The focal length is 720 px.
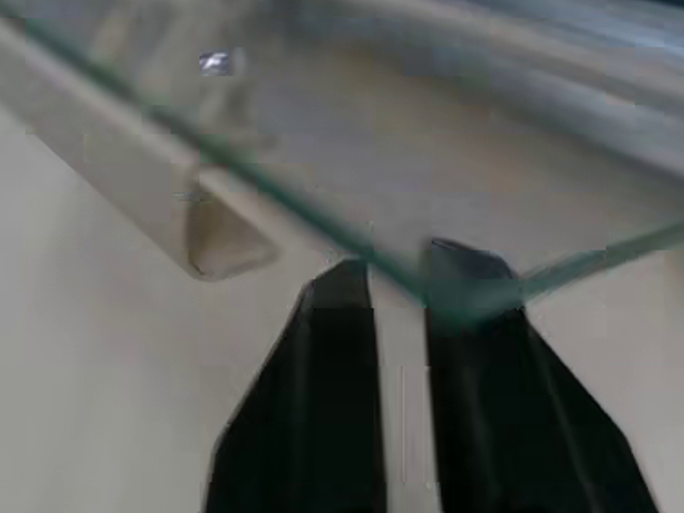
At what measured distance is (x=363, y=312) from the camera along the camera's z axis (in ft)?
0.255

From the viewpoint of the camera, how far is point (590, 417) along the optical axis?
6.8 cm

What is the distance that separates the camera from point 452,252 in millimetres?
85

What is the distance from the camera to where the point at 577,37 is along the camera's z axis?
0.193 m

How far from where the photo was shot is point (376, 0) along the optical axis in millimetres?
249

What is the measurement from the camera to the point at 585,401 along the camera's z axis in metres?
0.069

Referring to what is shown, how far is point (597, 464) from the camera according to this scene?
0.064 m
